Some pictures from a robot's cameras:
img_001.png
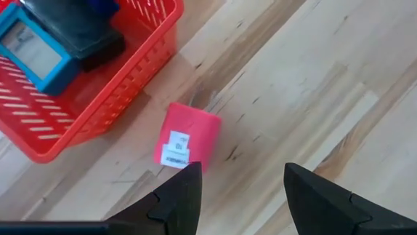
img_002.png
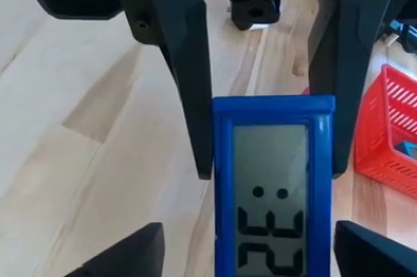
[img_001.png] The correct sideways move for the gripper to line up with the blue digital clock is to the left.
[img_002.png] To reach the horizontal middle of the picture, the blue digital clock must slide left.
